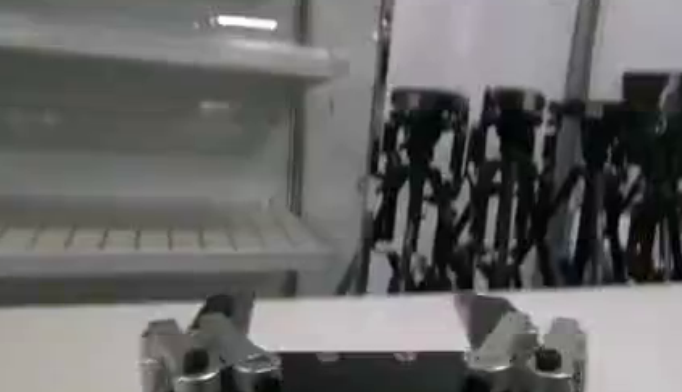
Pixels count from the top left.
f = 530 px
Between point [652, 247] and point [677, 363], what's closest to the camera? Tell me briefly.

Point [677, 363], it seems.

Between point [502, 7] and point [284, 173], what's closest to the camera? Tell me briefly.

Point [284, 173], it seems.

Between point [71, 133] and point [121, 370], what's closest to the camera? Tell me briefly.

Point [121, 370], it seems.

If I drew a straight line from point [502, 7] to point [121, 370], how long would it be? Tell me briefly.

I'd say 1.68 m.

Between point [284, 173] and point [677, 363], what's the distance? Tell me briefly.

My estimate is 0.96 m.

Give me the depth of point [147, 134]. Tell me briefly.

Estimated at 1.22 m.

